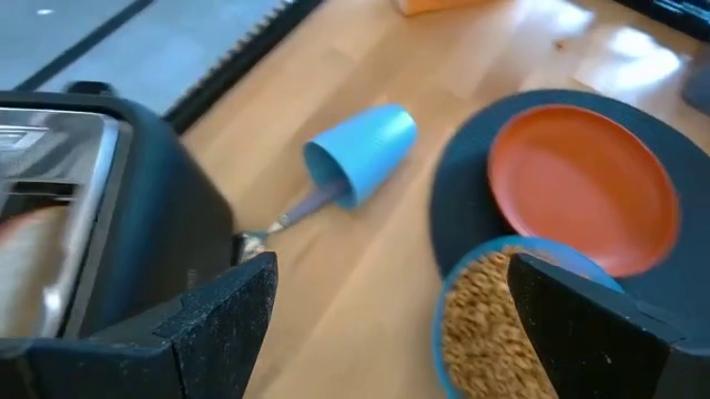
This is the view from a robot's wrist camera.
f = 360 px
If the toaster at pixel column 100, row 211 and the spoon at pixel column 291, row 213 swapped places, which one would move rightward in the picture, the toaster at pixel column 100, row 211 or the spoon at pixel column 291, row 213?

the toaster

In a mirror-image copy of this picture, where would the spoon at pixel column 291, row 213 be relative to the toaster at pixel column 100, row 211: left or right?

left

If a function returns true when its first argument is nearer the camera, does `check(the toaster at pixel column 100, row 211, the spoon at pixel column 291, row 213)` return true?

yes

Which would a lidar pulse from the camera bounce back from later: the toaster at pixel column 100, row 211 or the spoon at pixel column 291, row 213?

the spoon

